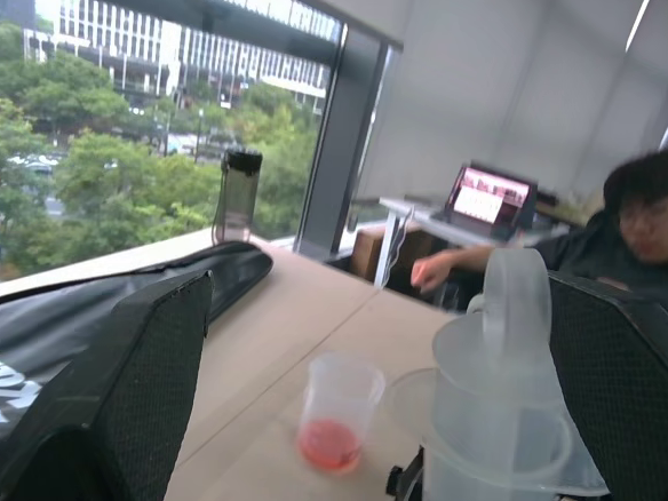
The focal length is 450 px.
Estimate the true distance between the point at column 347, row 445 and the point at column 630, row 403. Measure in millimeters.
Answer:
389 millimeters
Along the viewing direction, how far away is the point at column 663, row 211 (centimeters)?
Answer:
88.3 centimeters
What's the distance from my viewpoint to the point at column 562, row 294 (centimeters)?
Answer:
9.2 centimeters
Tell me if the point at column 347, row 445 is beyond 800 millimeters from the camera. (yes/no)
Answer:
no
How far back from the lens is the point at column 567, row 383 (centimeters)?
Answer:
8.7 centimeters
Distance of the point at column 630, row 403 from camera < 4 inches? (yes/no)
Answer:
yes
